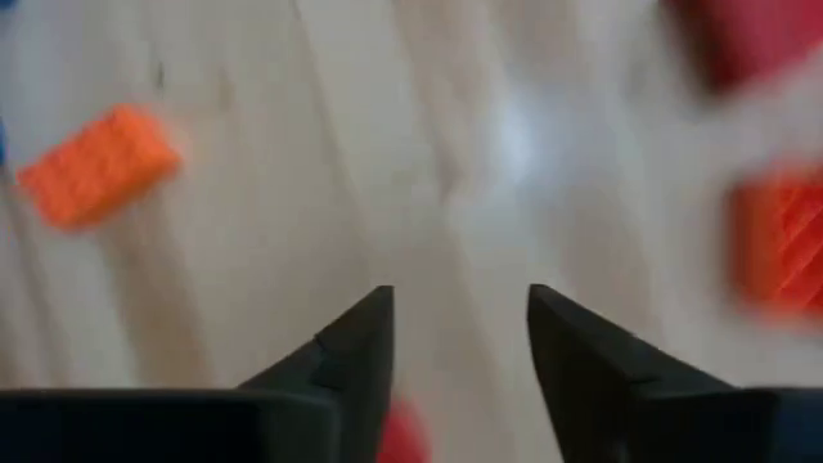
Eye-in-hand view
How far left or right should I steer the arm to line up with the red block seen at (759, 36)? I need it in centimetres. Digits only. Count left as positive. -12.0
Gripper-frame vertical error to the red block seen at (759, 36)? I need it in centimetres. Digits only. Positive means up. 7.1
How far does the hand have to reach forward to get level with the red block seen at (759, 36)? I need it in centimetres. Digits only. 8.1
